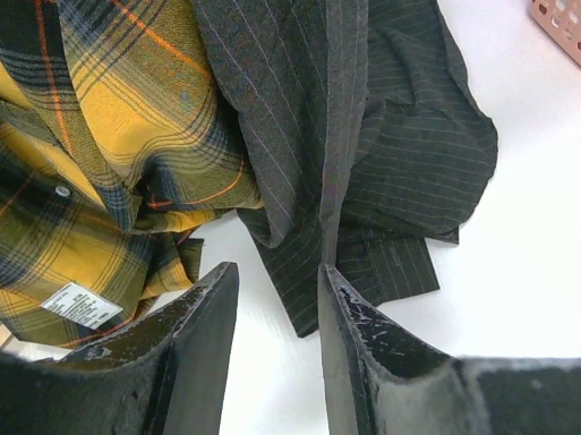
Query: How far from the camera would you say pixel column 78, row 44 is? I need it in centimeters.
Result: 16.4cm
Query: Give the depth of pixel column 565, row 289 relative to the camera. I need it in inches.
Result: 14.8in
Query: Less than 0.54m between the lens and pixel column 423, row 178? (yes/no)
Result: yes
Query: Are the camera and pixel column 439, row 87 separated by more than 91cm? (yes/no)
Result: no
